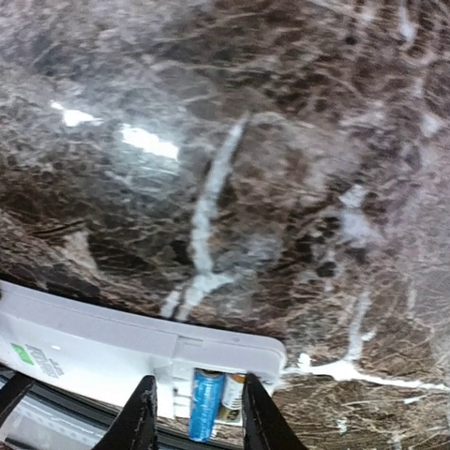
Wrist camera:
The horizontal offset in the image from the tool tip to the blue battery at (208, 388) is 0.1 inches right.
